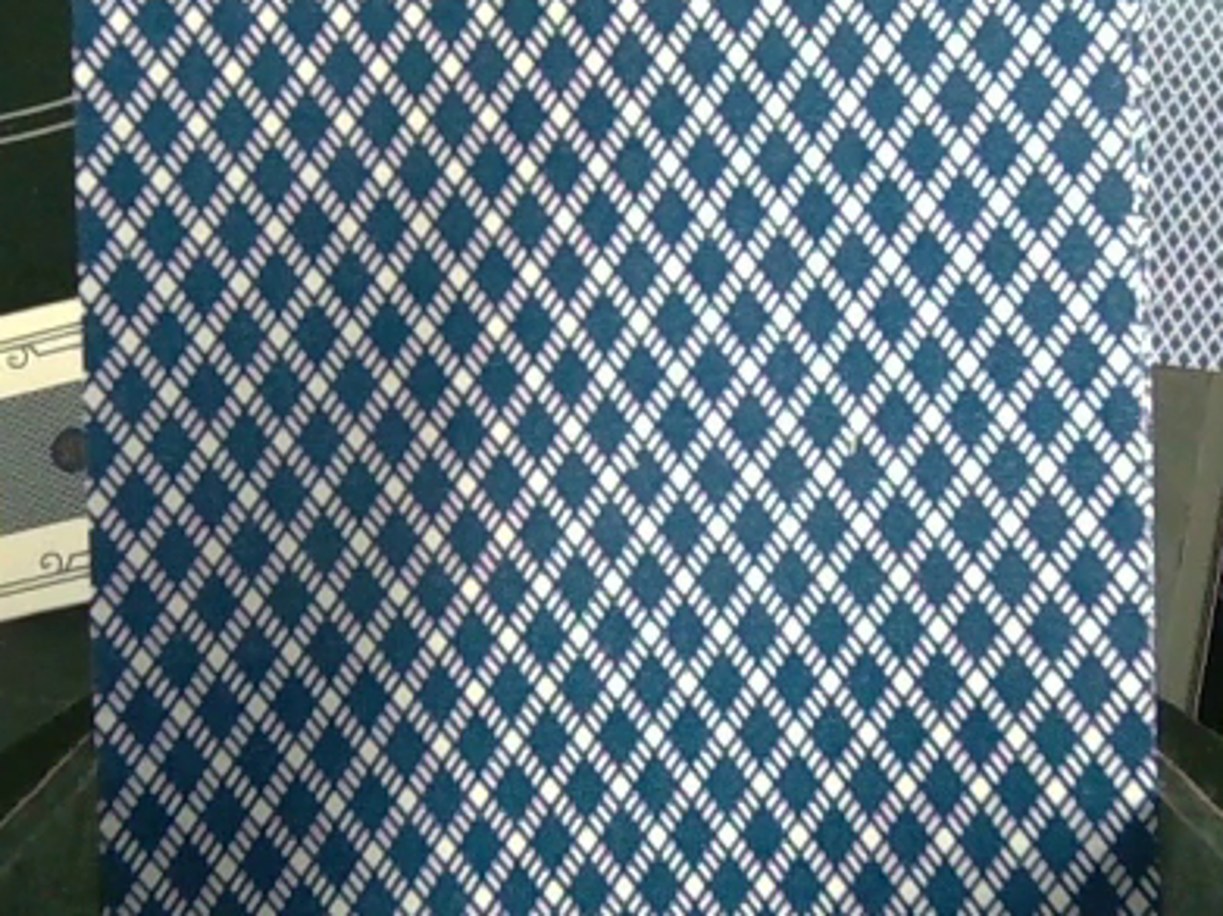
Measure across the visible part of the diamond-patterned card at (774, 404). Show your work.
Physical span: about 6.0 cm
Endpoints: (94, 422), (1147, 395)
Span in pixels = sqrt((1147 - 94)^2 + (422 - 395)^2) = 1053 px
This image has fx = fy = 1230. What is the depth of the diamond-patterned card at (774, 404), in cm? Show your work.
Depth = focal length * physical span / span in pixels = 1230 * 6.0 / 1053 = 7.0 cm
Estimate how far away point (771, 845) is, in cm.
6.3
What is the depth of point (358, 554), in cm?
7.0
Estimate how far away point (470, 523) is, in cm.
6.9
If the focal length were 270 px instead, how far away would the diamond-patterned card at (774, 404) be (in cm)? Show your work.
Depth = focal length * physical span / span in pixels = 270 * 6.0 / 1053 = 1.5 cm
